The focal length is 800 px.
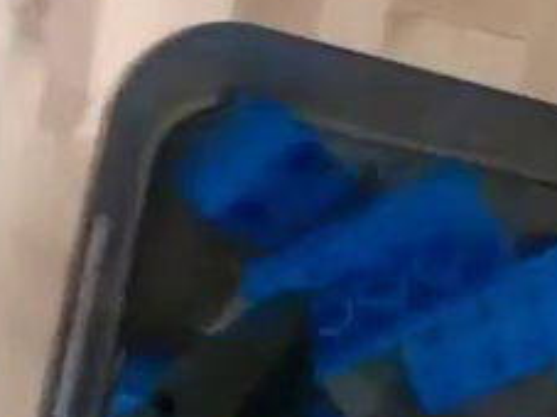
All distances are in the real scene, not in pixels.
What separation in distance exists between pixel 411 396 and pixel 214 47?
135 mm

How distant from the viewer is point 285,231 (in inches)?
8.12

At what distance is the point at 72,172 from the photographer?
22.8 cm

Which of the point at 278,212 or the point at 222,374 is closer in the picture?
the point at 222,374

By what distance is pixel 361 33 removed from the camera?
23.9 cm

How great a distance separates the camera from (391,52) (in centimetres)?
24.1

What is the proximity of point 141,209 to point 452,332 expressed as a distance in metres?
0.094

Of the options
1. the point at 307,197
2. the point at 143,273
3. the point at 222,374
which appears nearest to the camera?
the point at 222,374

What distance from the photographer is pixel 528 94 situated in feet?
0.815

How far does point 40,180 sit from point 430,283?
110 mm

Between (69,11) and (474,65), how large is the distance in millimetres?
121

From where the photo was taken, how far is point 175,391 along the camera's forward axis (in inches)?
2.94

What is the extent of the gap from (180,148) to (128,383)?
2.63 inches

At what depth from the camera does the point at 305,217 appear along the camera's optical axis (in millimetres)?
203

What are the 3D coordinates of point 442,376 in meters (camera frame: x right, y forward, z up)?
(0.046, 0.216, -0.046)

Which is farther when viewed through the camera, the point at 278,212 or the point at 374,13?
the point at 374,13

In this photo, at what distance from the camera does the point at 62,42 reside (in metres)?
0.226

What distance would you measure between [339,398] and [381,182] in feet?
0.219

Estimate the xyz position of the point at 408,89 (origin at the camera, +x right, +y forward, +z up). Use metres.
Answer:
(0.038, 0.227, 0.034)

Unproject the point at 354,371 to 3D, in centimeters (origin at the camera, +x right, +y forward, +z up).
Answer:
(2.4, 24.2, -5.0)

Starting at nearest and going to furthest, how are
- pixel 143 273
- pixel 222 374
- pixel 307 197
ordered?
pixel 222 374 → pixel 307 197 → pixel 143 273

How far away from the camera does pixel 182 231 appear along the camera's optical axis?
0.234 meters

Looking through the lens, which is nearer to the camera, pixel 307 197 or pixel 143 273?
pixel 307 197
